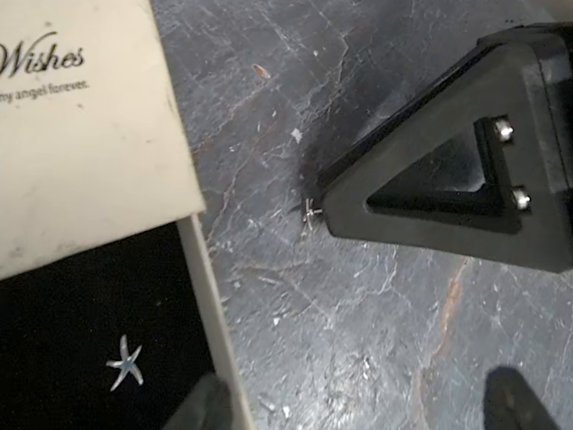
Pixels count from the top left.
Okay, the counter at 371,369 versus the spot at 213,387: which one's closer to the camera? the spot at 213,387
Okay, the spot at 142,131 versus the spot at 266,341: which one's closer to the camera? the spot at 142,131
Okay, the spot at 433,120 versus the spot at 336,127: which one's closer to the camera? the spot at 433,120
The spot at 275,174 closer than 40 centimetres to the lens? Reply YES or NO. YES
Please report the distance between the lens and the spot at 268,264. 18 centimetres
